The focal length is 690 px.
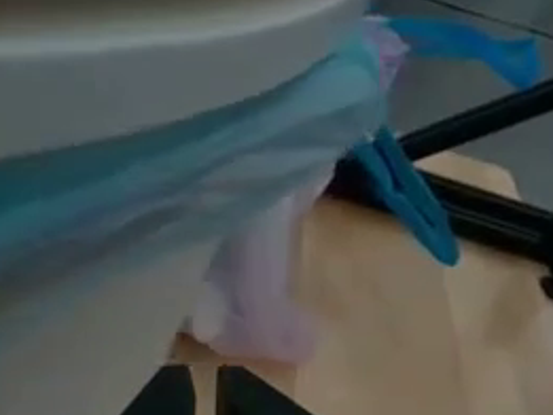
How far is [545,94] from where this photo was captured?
2.088 feet

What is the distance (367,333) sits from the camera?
52.9 cm

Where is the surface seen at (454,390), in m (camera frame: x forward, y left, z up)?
(0.511, -0.125, -0.132)

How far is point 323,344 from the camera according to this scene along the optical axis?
1.640 feet

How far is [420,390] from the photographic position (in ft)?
1.631

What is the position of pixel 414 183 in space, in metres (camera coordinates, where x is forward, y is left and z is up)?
(0.542, -0.099, 0.017)

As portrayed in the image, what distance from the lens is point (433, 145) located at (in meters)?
0.658

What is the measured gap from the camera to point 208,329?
469 millimetres

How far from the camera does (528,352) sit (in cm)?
58.4

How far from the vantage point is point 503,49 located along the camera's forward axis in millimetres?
518

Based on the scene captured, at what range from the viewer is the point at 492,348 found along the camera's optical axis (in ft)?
1.868

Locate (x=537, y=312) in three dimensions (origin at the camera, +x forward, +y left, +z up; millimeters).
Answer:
(636, -220, -93)
